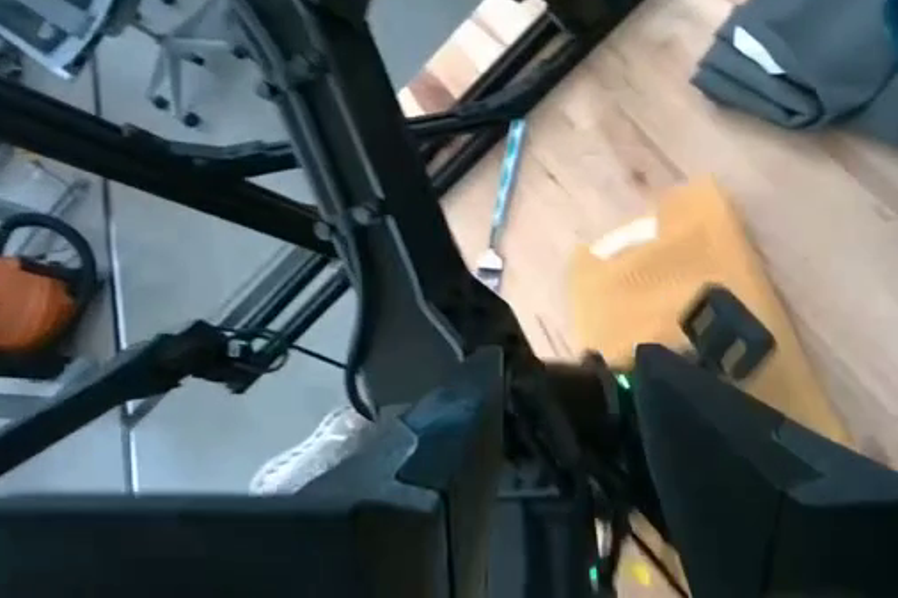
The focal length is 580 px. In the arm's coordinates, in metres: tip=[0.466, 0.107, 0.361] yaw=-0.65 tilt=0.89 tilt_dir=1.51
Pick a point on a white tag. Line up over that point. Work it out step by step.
White tag: at (749, 47)
Where the gripper would land: (834, 452)
Error right in the picture ≈ -0.003 m
Error up in the picture ≈ 0.303 m
Picture right, in the arm's axes = (cos(yaw), sin(yaw)) = (cos(-0.65), sin(-0.65)) = (0.796, -0.605)
Picture up, in the arm's axes = (-sin(yaw), cos(yaw)) = (0.605, 0.796)
Move = error right × picture right + error up × picture up = -0.003 × (0.796, -0.605) + 0.303 × (0.605, 0.796) = (0.181, 0.243) m
Target = tip + move = (0.466, 0.107) + (0.181, 0.243) = (0.647, 0.350) m
Length of the move = √(0.181² + 0.243²) = 0.303 m
Lined up before moving (within 0.02 m)? 0.303 ≥ 0.02, so no
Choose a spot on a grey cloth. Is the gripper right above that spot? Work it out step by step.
Grey cloth: at (811, 11)
Where the gripper would land: (834, 452)
Error right in the picture ≈ 0.044 m, ignoring height (the point only appears left of the landing spot because of the viewpoint)
Error up in the picture ≈ 0.314 m
Picture right, in the arm's axes = (cos(yaw), sin(yaw)) = (cos(-0.65), sin(-0.65)) = (0.796, -0.605)
Picture up, in the arm's axes = (-sin(yaw), cos(yaw)) = (0.605, 0.796)
Move = error right × picture right + error up × picture up = 0.044 × (0.796, -0.605) + 0.314 × (0.605, 0.796) = (0.225, 0.223) m
Target = tip + move = (0.466, 0.107) + (0.225, 0.223) = (0.691, 0.330) m
Length of the move = √(0.225² + 0.223²) = 0.317 m
Lined up (within 0.02 m)? 0.317 ≥ 0.02, so no
